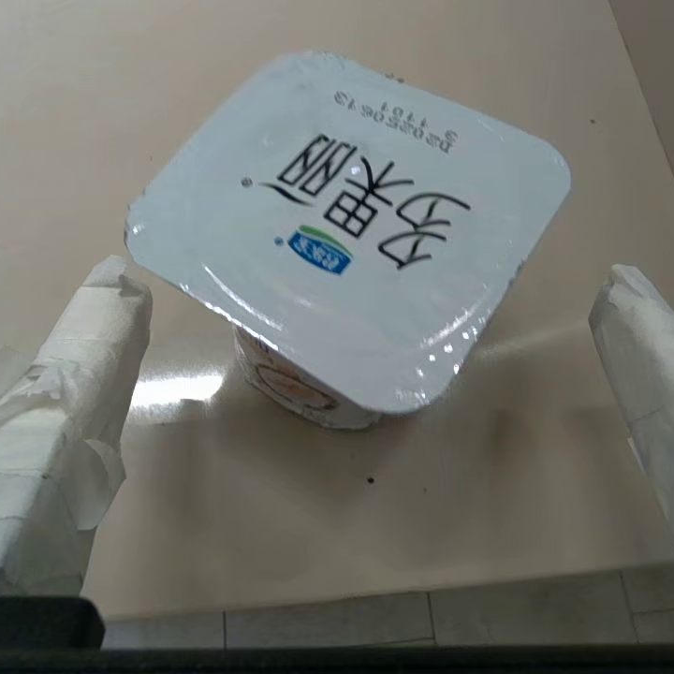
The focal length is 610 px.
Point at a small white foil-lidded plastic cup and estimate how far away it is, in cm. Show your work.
Location: (344, 212)
Edges: (201, 127), (495, 307)
Size in pixels = √((495 − 201)² + (307 − 127)²) = 345 px
Real size ≈ 6.2 cm
Distance from the camera = focal length × real size / size in pixels = 610 × 6.2 / 345 = 11.0 cm
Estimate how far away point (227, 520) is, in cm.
14.3
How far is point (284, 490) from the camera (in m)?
0.146
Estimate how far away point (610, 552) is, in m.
0.143
